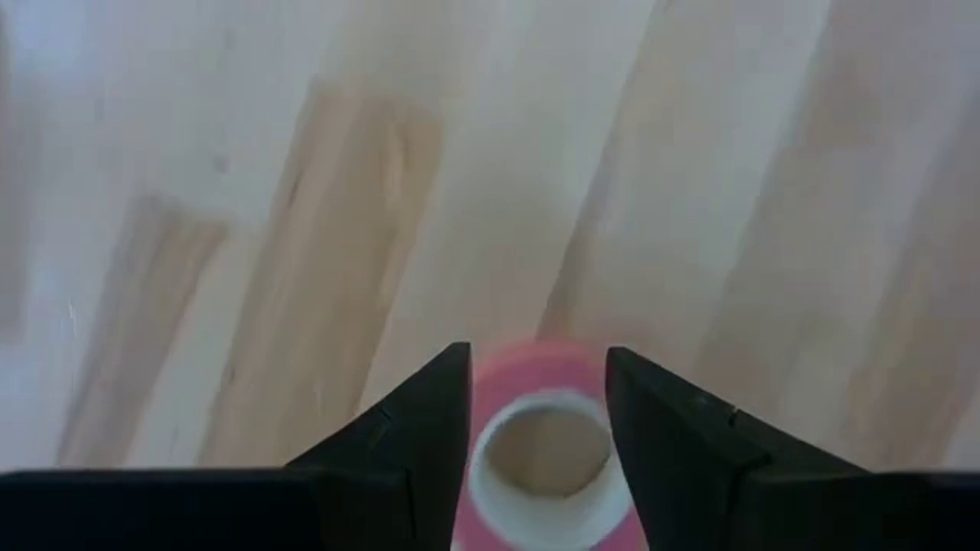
Q: The gripper should point straight at the pink tape roll. How far must it move in each in-plane direction (inches)? Digits only. Count left and up as positive.
A: -0.2, -0.9
Q: What distance is the pink tape roll from the camera at (inches)? Digits only.
A: 5.9
